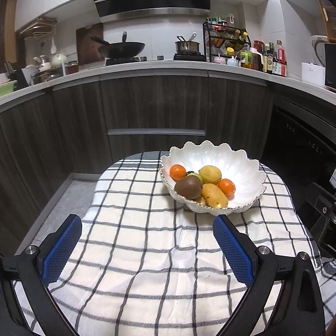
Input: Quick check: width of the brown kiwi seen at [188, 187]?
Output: About 5.6 centimetres
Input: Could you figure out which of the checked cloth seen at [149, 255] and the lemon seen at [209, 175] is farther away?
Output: The lemon
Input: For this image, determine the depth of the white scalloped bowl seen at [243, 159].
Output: About 44.1 centimetres
